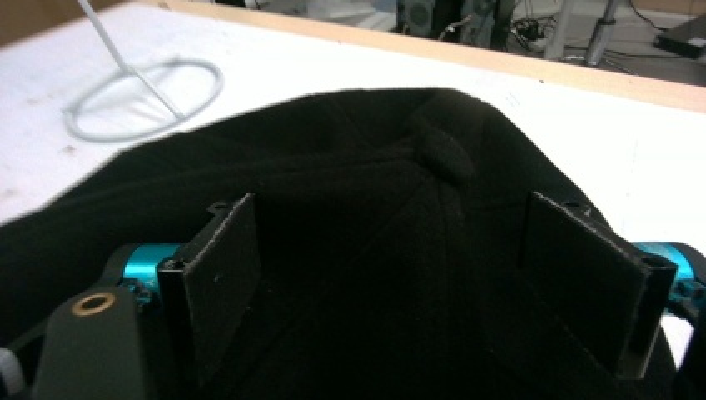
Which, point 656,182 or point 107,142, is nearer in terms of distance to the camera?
point 656,182

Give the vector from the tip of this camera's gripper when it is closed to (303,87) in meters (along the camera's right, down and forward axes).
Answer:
(-0.052, -0.106, 0.210)

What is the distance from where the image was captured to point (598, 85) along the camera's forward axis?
11.42 inches

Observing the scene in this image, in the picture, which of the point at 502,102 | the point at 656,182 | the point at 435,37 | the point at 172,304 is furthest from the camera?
the point at 435,37

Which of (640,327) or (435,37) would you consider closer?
(640,327)

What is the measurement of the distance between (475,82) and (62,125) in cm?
35.7

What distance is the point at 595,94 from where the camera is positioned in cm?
27.8

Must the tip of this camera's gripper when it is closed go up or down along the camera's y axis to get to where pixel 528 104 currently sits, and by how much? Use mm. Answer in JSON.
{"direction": "up", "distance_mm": 80}

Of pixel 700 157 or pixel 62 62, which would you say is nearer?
pixel 700 157

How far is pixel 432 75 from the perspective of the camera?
317 mm

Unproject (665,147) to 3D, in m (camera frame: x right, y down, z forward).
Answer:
(0.201, -0.033, 0.231)

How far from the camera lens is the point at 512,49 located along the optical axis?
1.713 m

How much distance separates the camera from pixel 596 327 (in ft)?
0.248

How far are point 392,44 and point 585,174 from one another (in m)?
0.238

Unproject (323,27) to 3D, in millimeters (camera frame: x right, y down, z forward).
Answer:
(-34, -204, 428)

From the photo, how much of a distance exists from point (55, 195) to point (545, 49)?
1.823 meters

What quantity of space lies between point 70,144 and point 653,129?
0.436 metres

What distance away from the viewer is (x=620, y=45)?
5.414 ft

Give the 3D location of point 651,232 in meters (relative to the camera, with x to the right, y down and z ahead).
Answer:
(0.156, 0.017, 0.187)

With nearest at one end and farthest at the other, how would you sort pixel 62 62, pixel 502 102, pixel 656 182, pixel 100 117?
pixel 656 182
pixel 502 102
pixel 100 117
pixel 62 62

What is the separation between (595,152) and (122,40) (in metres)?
0.519

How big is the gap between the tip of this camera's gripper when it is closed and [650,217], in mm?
172

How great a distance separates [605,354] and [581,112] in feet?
0.797

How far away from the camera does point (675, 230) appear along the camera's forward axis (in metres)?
0.187

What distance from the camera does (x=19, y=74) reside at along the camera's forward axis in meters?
0.398

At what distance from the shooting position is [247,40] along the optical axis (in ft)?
1.337

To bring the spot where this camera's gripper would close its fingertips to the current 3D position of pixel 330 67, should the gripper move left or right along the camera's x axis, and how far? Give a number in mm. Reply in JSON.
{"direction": "left", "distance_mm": 30}
